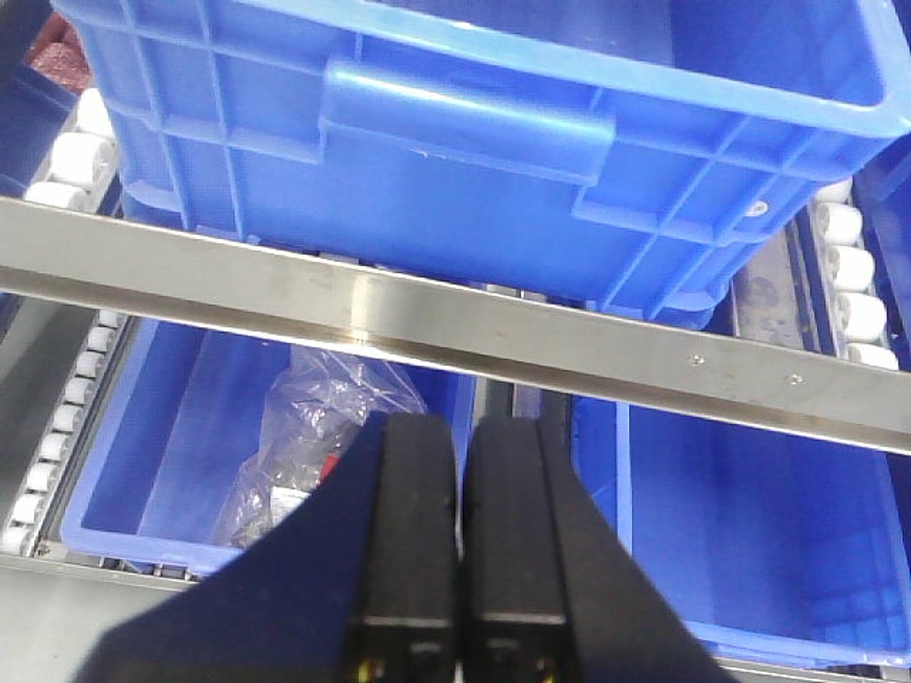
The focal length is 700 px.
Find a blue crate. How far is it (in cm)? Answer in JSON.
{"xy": [584, 150], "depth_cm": 25.5}
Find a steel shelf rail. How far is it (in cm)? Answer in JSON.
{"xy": [64, 256], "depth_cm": 37.6}
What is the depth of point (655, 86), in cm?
23.9
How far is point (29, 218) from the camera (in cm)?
34.8
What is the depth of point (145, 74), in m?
0.26
